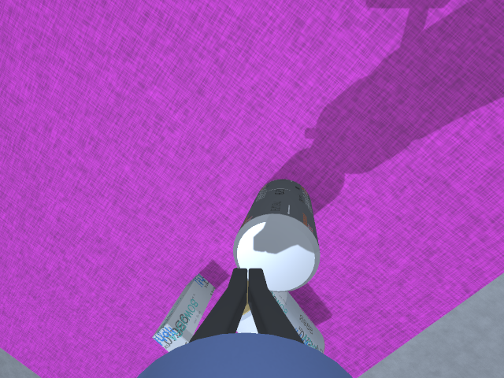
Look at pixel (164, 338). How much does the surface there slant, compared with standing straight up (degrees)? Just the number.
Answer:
90
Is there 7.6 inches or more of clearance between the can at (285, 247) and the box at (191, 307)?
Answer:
No.
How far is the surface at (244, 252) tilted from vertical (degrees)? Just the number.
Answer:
90
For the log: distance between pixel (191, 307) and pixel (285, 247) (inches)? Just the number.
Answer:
7.0
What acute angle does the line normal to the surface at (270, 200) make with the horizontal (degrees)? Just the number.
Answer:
0
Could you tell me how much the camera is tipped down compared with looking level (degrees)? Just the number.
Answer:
72
